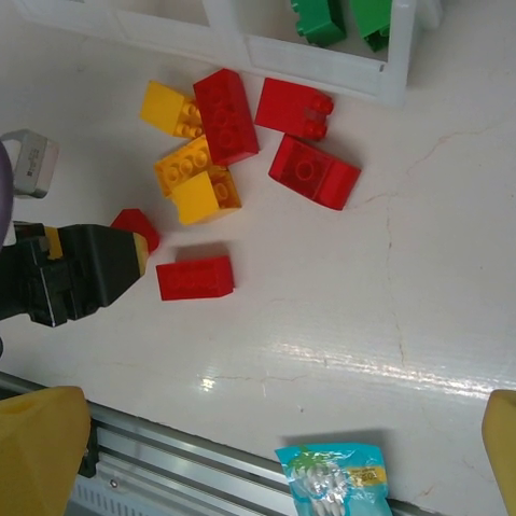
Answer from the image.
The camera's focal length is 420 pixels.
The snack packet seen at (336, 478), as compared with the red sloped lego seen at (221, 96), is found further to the right in the image.
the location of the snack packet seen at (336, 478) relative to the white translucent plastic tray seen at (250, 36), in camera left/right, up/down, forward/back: 6.2 cm right, 31.0 cm down and 5.4 cm forward
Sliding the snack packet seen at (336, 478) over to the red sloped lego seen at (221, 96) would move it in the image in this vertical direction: up.
